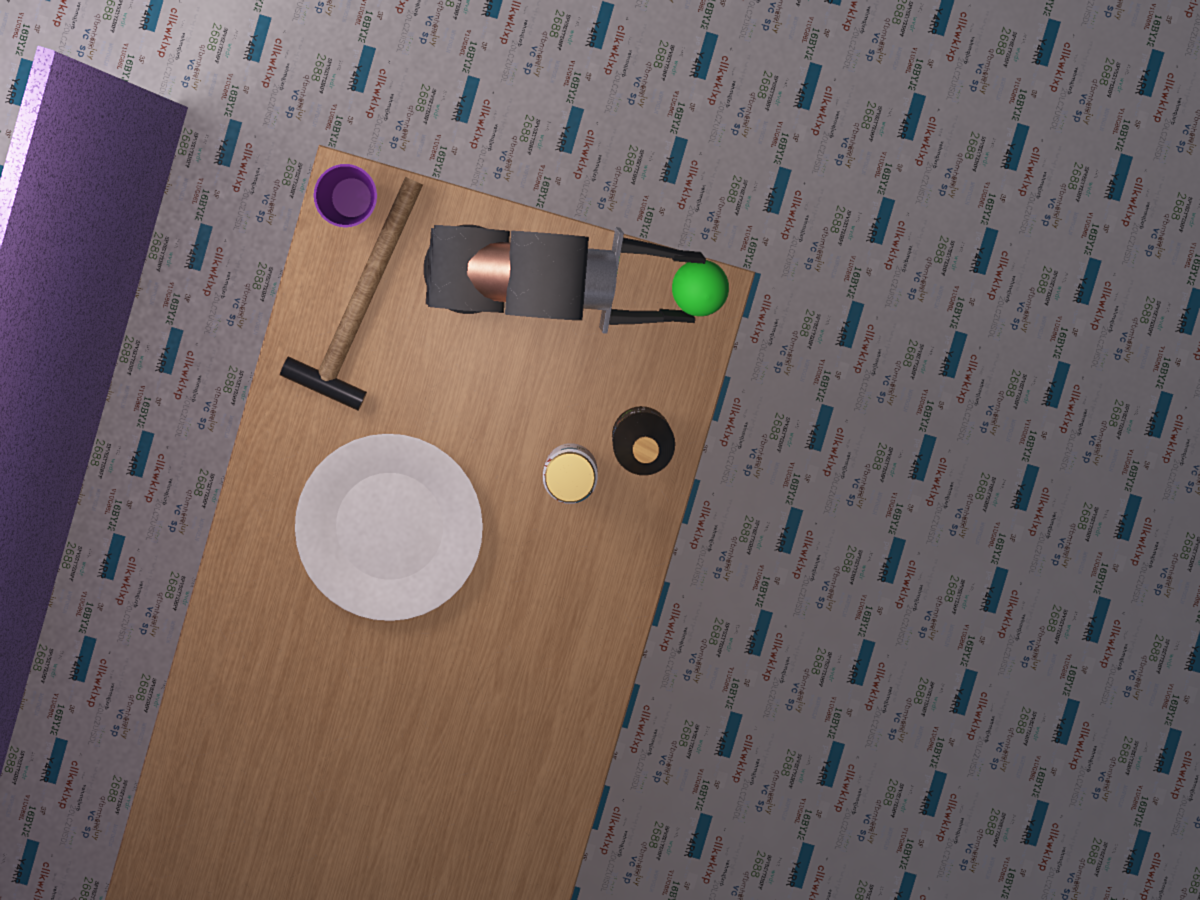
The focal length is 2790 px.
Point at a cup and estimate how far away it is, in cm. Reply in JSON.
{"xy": [345, 195], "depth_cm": 354.9}
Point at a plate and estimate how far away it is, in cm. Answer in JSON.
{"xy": [388, 527], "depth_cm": 357.5}
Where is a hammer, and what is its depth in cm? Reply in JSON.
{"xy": [356, 309], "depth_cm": 353.6}
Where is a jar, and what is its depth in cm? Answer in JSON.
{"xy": [570, 473], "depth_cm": 343.1}
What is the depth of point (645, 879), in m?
4.229
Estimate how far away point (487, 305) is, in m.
3.146
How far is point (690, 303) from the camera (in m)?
3.223
